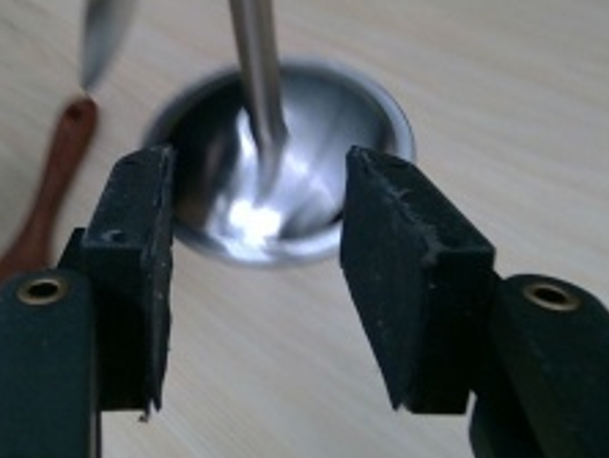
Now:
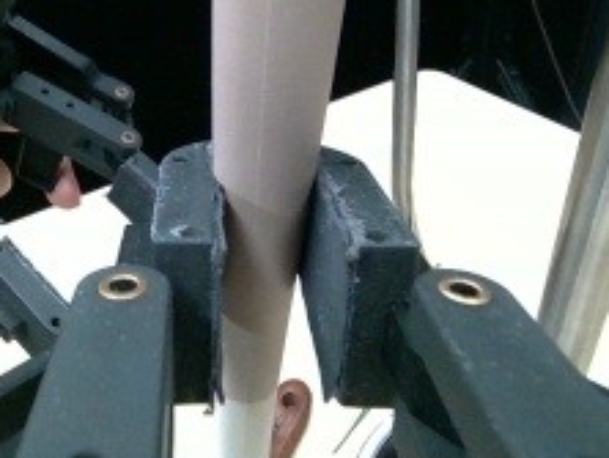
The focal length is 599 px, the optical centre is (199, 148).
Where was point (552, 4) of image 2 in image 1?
out of view
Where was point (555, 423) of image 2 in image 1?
on the gripper
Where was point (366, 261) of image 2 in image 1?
on the gripper
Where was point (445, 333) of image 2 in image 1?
on the gripper
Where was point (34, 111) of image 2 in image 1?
out of view
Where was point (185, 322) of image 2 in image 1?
on the gripper
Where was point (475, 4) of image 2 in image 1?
out of view
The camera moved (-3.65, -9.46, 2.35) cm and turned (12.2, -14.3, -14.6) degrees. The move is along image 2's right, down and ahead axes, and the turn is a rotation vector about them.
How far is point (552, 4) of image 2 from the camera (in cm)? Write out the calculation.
Same point in image 1: out of view, so can't triangulate
Depth by eye: about 131.3 cm
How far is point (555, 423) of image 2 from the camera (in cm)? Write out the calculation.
Same point in image 1: it moves with the camera, so can't triangulate
Depth by eye: about 4.9 cm
